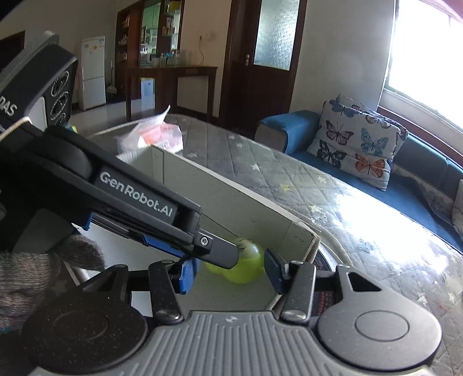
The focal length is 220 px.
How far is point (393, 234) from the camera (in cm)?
31.9
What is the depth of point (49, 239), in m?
0.09
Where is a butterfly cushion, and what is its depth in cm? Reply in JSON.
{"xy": [356, 145], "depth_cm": 123.5}
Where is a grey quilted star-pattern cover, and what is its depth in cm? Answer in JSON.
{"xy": [303, 185], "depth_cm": 41.3}
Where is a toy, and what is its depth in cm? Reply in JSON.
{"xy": [244, 266], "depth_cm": 20.1}
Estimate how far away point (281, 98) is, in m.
2.04
